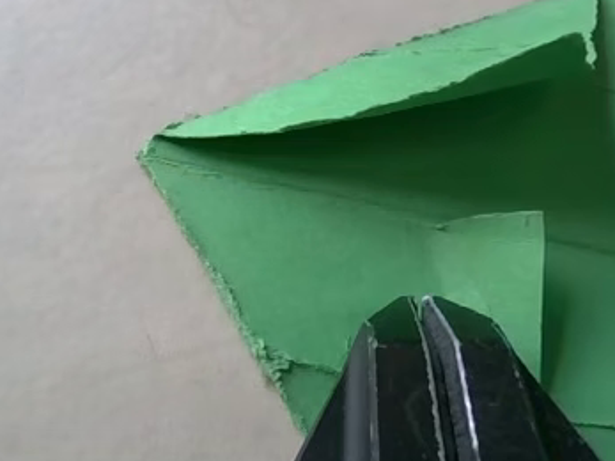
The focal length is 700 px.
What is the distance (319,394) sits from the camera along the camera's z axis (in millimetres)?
97

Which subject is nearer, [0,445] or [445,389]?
[445,389]

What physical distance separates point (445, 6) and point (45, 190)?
86 mm

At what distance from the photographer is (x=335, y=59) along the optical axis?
0.137 meters

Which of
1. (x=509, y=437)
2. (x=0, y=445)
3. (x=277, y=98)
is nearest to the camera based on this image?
(x=509, y=437)

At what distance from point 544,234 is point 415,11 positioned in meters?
0.060

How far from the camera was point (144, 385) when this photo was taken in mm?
101

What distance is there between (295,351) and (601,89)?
72 millimetres

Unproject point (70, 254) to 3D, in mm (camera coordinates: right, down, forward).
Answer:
(-37, 4, 113)

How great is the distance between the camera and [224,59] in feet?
0.449

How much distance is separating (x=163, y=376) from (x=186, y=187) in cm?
3.2

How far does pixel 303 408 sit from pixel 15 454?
3.9 cm

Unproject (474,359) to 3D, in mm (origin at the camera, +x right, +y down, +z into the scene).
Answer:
(17, 13, 69)

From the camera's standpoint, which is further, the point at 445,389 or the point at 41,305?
the point at 41,305

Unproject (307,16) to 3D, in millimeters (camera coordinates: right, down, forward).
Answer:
(0, -43, 143)

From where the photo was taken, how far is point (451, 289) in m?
0.102

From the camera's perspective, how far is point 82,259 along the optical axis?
11.2cm

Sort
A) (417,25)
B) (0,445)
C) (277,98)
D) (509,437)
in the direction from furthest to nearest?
1. (417,25)
2. (277,98)
3. (0,445)
4. (509,437)

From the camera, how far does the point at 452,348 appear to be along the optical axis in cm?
7.2

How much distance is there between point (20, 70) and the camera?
135 millimetres

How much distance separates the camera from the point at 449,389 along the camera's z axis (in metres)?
0.068

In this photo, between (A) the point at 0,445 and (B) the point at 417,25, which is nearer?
(A) the point at 0,445
